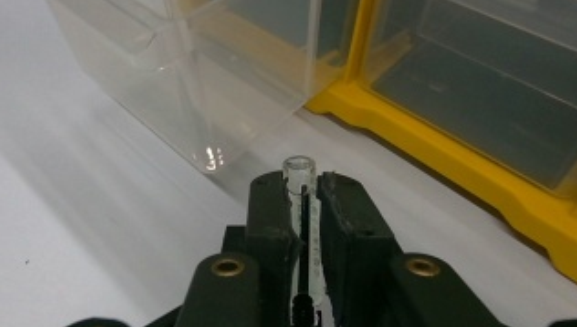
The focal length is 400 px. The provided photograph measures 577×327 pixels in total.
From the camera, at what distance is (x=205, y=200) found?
0.199 m

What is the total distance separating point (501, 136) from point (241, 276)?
6.06 inches

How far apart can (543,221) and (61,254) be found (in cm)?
21.3

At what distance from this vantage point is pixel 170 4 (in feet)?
0.794

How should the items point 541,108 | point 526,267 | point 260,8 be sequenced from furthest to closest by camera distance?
point 526,267 → point 541,108 → point 260,8

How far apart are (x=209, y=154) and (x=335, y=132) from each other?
8.9 centimetres

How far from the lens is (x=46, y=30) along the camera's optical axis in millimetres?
288

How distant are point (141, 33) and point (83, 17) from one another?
0.030 m

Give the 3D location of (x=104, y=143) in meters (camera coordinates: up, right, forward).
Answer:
(0.011, -0.104, 0.220)

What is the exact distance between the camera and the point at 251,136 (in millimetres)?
185

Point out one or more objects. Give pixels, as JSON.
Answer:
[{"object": "clear tube", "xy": [300, 172]}]

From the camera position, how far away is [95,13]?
125 mm

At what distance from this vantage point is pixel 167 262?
0.176 m

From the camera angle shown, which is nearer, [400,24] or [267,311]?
[267,311]

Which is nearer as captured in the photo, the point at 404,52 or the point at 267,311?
the point at 267,311

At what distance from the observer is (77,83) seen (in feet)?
0.827

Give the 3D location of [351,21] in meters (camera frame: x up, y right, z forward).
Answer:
(0.068, 0.030, 0.194)

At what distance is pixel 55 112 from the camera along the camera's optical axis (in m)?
0.234
